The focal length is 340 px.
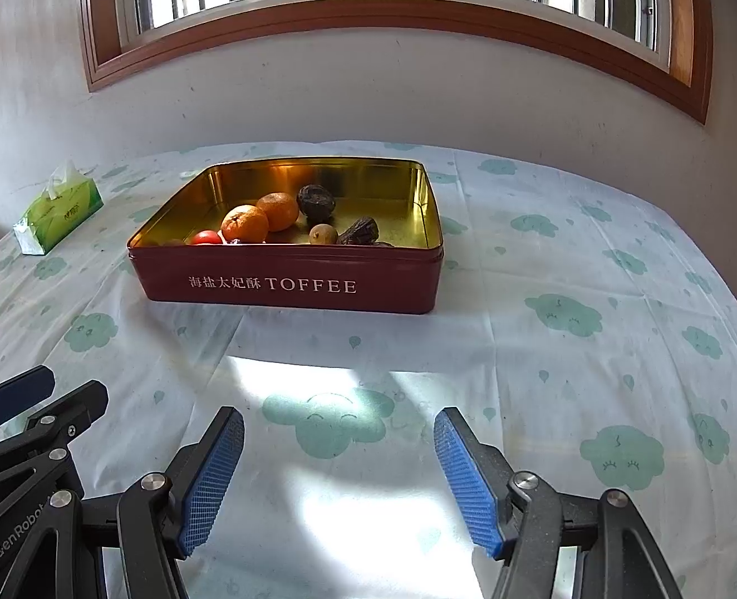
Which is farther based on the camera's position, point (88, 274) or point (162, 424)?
point (88, 274)

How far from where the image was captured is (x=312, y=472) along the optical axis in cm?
14.9

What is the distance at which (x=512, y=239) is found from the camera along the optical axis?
0.32 metres

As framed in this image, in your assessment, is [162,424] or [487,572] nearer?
[487,572]

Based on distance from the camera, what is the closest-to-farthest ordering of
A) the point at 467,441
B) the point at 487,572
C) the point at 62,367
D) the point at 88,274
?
the point at 467,441 < the point at 487,572 < the point at 62,367 < the point at 88,274

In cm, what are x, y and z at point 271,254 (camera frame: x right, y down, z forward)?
(-6.0, -2.9, 20.9)

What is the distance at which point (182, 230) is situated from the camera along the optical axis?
303mm

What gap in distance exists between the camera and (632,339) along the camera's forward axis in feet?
0.72

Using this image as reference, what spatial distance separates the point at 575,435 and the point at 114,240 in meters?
0.47

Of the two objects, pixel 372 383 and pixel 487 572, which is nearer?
pixel 487 572

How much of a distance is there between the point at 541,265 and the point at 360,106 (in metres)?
0.51

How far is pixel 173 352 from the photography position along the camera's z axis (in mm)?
202

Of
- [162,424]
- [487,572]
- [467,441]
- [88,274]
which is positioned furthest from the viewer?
[88,274]

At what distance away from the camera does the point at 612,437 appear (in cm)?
15.9

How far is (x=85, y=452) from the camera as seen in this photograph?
13.7cm

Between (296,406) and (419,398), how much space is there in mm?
68

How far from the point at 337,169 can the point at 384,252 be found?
0.18m

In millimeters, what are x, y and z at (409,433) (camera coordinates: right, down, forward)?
(22, 69, 168)

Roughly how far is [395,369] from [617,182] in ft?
2.38

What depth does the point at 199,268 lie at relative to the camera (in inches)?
8.60

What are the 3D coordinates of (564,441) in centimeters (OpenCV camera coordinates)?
(11.4, 7.8, 16.0)

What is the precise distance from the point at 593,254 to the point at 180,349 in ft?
1.30

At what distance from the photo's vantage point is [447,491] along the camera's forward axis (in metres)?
0.14
